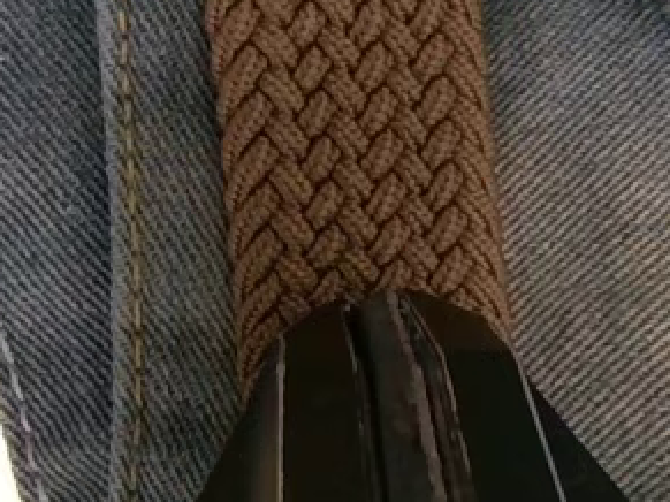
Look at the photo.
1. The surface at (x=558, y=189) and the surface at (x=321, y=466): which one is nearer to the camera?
surface at (x=321, y=466)
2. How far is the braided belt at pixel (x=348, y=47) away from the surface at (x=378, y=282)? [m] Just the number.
0.023
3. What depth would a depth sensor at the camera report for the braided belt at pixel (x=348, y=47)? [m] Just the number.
0.089
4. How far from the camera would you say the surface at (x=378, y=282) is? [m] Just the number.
0.090
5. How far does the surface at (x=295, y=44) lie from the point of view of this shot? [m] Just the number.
0.088
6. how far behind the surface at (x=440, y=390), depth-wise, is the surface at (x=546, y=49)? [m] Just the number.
0.026
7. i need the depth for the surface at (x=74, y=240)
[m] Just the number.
0.091
